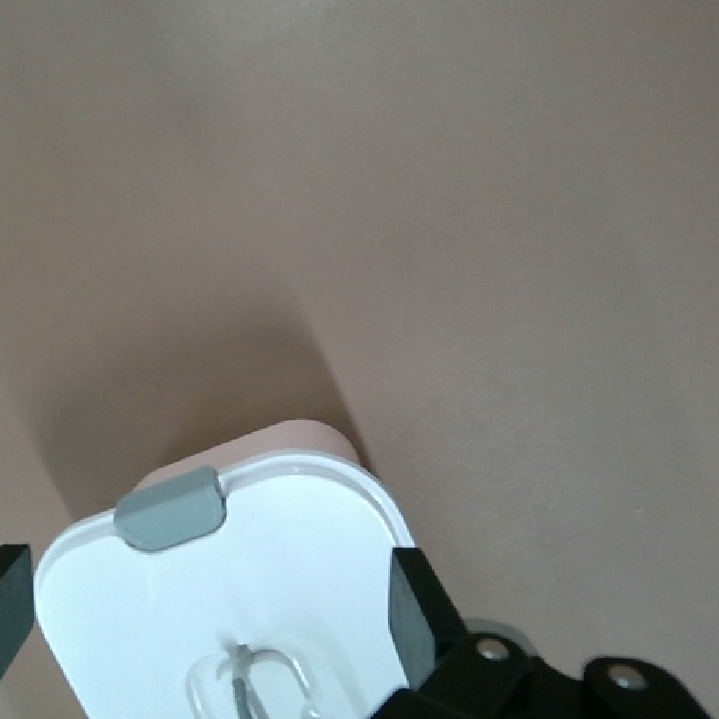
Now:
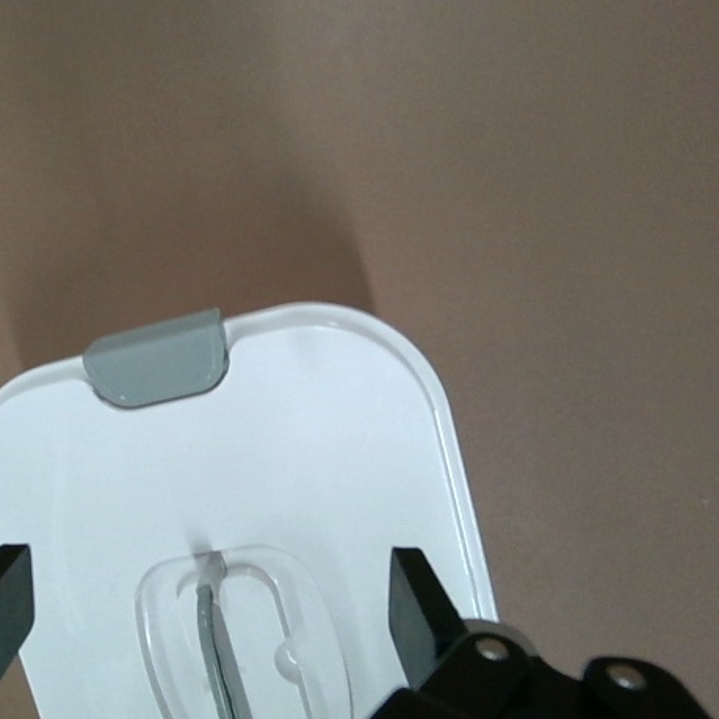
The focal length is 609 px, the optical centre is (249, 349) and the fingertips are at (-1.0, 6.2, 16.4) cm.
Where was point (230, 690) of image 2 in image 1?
out of view
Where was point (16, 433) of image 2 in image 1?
[71, 581]
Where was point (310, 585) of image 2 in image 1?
[319, 658]
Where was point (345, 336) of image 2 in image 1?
[310, 478]
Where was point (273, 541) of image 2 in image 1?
[285, 631]
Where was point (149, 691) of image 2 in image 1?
out of view
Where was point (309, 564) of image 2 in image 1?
[315, 645]
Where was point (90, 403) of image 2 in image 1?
[124, 552]
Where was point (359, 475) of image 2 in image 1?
[341, 576]
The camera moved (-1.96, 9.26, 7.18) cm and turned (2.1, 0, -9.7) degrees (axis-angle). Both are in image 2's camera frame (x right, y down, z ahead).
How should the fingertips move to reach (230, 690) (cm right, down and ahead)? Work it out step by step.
Match in image 1: out of view, so can't triangulate
Depth by eye ≈ 29.2 cm
Right of the camera ≈ -0.9 cm
Down from the camera ≈ 16.5 cm
Offset = (right, down, depth) − fingertips = (-0.9, 16.5, 29.2) − (-1.0, 6.2, 16.4) = (0.1, 10.3, 12.8) cm
Between the fingers? no
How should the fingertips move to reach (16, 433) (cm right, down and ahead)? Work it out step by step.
Match in image 1: (71, 581)
Lens distortion: small
With the camera's turn undone = (71, 581) rotated by (-2.1, 0, 9.7) degrees = (30, 573)
Disparity in y = 573 − 433 = 140 px
Pixels from centre = 573 − 349 = 224 px
Depth = (focal length × move down − pixels from centre × move ahead) ÷ disparity = (609 × 9.26 − 224 × 7.18) ÷ 140 = (5639.34 − 1608.32) ÷ 140 = 4031.02 ÷ 140 = 28.8 cm
Right of the camera = (x − centre x) × depth ÷ focal length = (16 − 249) × 28.8 ÷ 609 = -11.0 cm
Down from the camera = (y − centre y) × depth ÷ focal length = (433 − 349) × 28.8 ÷ 609 = 4.0 cm
Offset = (right, down, depth) − fingertips = (-11.0, 4.0, 28.8) − (-1.0, 6.2, 16.4) = (-10.0, -2.2, 12.4) cm
Between the fingers? no
